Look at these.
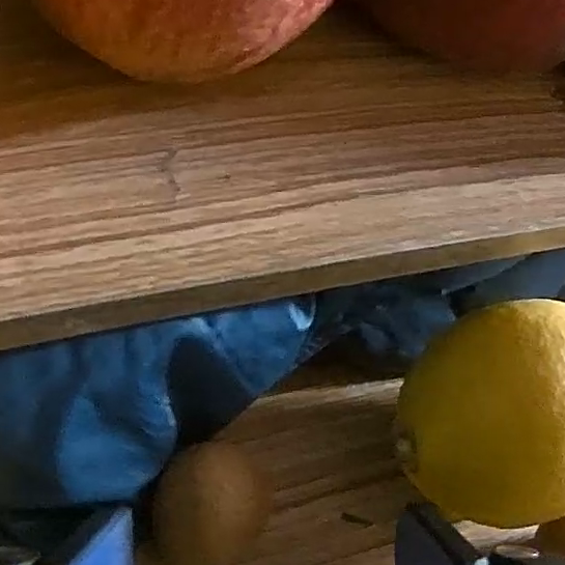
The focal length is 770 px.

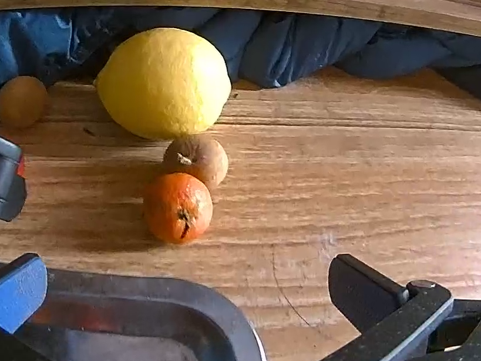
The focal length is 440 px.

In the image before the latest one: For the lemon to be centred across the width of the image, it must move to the left.
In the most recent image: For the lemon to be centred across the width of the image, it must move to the right.
